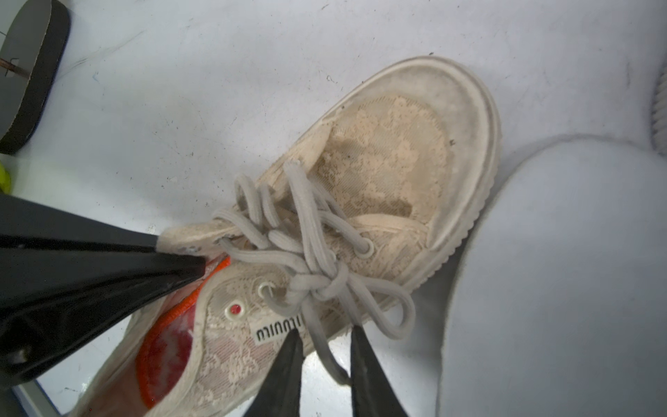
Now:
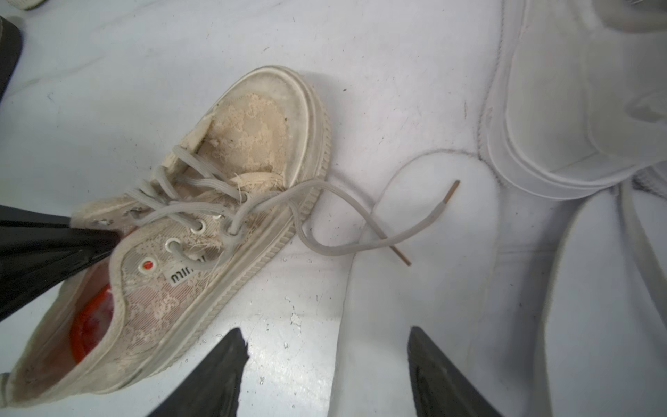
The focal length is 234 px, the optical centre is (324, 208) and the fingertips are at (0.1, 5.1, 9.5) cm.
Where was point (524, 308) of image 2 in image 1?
out of view
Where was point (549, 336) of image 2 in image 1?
out of view
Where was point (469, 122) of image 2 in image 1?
[635, 93]
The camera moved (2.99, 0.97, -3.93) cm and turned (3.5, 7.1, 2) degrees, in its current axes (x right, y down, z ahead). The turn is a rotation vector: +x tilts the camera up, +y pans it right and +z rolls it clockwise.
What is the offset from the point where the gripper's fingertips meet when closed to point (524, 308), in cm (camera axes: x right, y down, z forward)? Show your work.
Same point in image 1: out of view, so can't triangulate
Depth by eye ≈ 15.0 cm
Right of the camera ≈ 12.9 cm
Down from the camera ≈ 6.0 cm
From the fingertips = (right, down, depth) - fingertips = (12.9, 6.0, 15.0) - (0.1, 5.1, 9.5) = (12.8, 0.9, 5.5) cm
Would closing now pinch that exact spot? no
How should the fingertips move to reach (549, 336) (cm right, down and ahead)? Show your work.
Same point in image 1: out of view, so can't triangulate
Depth by eye ≈ 13.2 cm
Right of the camera ≈ 12.7 cm
Down from the camera ≈ 6.8 cm
From the fingertips = (right, down, depth) - fingertips = (12.7, 6.8, 13.2) - (0.1, 5.1, 9.5) = (12.6, 1.7, 3.7) cm
Would closing now pinch that exact spot? no
